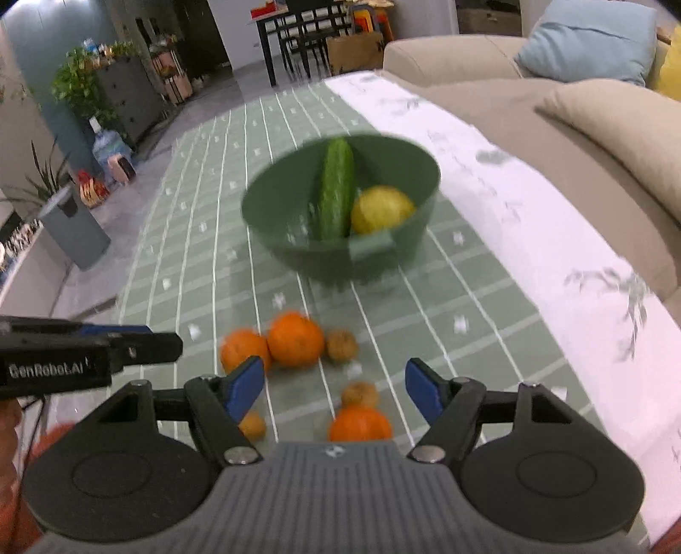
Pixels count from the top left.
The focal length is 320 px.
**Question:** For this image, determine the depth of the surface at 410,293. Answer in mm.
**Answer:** Roughly 288 millimeters from the viewpoint.

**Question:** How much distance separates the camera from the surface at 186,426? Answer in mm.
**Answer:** It's about 246 millimeters away.

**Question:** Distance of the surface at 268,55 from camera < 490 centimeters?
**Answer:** Yes

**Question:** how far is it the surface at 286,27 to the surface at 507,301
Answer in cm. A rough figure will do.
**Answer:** Just about 327 centimeters.

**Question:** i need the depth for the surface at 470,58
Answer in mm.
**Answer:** It's 691 millimeters away.

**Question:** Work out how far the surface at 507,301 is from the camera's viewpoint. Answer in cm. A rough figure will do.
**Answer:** 26 centimeters, roughly.

